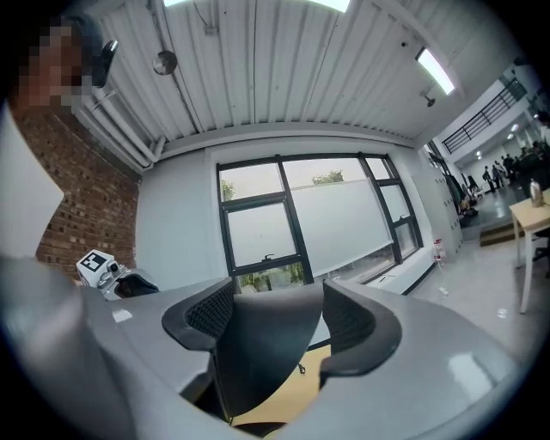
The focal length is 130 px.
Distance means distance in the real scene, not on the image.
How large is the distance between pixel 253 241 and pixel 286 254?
44.9 cm

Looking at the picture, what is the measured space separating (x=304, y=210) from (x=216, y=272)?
1323 mm

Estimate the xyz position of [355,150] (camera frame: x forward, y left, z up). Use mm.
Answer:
(2107, -1506, 1278)

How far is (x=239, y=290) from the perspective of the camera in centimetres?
141.3

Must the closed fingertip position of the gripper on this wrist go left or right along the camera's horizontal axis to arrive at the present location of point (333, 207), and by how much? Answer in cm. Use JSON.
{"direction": "right", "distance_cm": 84.2}

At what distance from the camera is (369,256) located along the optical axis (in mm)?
1774

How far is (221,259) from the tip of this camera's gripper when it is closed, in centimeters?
139.4

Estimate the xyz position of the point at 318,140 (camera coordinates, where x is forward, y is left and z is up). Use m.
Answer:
(1.758, -0.634, 1.172)

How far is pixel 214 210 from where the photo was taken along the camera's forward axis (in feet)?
4.581

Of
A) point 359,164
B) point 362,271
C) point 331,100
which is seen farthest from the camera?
point 359,164

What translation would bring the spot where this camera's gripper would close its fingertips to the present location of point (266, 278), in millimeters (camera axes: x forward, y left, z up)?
(1385, 113, -696)

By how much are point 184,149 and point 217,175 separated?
595 mm

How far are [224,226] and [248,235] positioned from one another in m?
0.323

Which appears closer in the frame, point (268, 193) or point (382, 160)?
point (268, 193)

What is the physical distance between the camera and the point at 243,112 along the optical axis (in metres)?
1.368

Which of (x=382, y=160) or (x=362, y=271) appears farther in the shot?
(x=382, y=160)

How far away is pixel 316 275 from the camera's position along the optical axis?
1.561 meters

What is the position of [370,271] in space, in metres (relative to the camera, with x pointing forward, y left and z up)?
(1.719, -1.501, -0.872)

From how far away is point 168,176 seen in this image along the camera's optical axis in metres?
1.386

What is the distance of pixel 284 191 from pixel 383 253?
6.525ft

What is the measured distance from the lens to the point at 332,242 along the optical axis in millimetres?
1695

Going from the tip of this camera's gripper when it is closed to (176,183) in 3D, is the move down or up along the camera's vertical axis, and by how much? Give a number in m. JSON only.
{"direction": "up", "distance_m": 0.483}

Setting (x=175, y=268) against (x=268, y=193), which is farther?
(x=268, y=193)

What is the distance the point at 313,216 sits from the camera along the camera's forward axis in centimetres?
175.5

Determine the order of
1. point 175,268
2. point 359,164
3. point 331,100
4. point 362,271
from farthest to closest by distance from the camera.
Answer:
point 359,164 > point 362,271 > point 331,100 > point 175,268

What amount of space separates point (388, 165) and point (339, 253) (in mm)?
2457

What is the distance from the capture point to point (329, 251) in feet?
5.445
